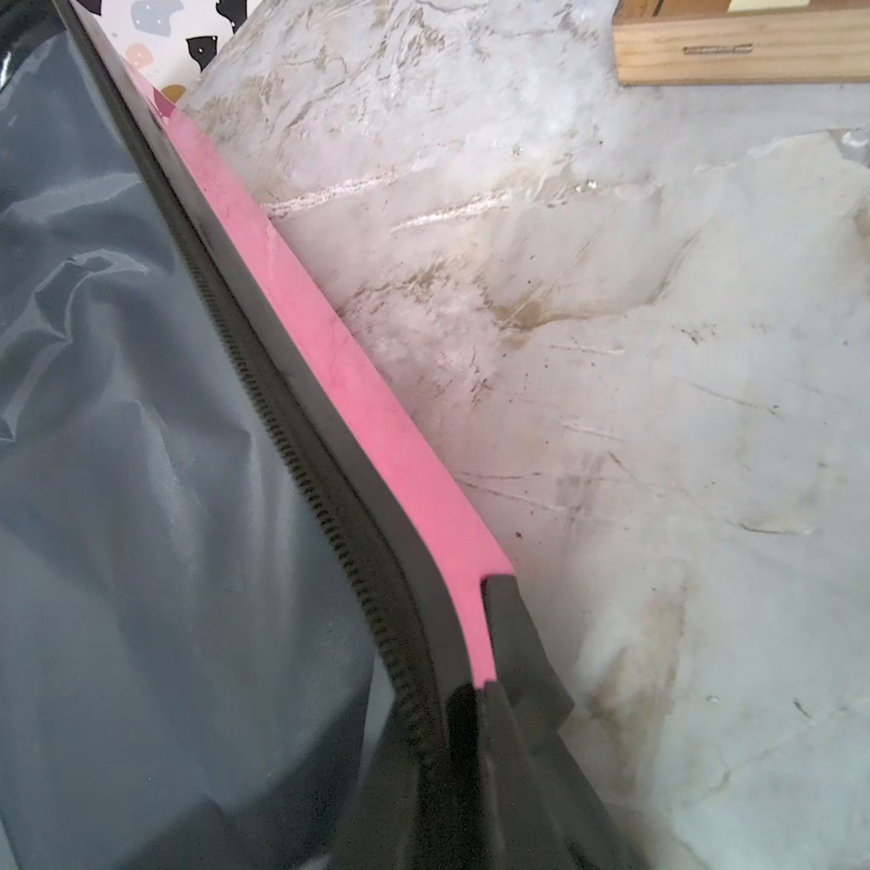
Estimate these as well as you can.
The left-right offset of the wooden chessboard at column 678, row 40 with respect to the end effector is 91 mm to the right.
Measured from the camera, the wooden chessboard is 197 mm away.
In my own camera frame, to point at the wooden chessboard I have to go up.
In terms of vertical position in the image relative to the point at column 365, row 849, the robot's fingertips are further up.
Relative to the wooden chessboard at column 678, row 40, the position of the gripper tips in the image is lower.
